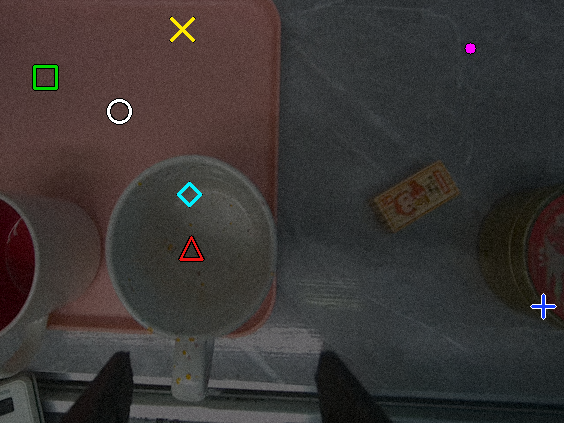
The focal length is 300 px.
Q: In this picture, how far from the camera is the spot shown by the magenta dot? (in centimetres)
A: 27.9 cm
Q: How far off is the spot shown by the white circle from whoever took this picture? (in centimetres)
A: 23.4 cm
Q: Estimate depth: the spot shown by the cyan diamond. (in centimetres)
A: 23.1 cm
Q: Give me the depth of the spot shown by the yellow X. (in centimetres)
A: 24.3 cm
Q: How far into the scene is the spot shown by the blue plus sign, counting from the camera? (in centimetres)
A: 23.6 cm
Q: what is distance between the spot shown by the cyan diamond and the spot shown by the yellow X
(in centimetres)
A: 13.7 cm
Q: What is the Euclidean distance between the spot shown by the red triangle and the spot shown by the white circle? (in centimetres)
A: 12.7 cm
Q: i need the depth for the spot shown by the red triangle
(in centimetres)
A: 23.3 cm
